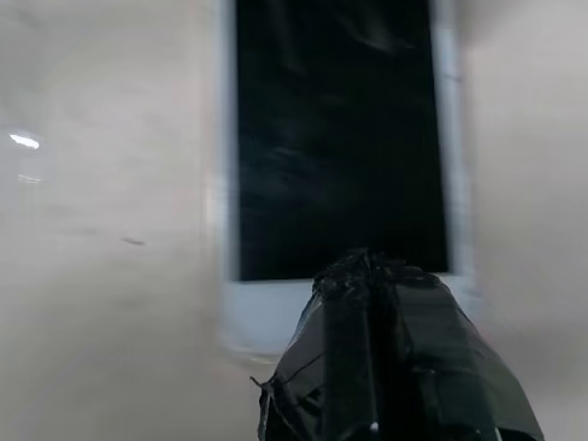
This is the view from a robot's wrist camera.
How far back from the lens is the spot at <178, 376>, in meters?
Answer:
Estimated at 0.108 meters.
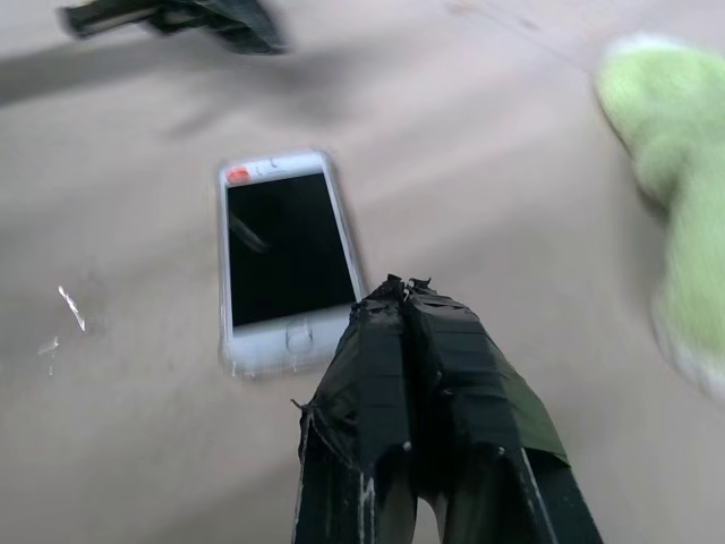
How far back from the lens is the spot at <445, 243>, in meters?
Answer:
Estimated at 0.216 meters.
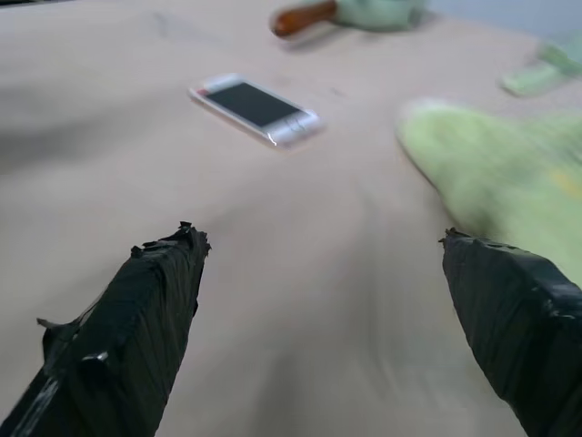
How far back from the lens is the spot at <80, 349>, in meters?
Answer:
Estimated at 0.055 meters.
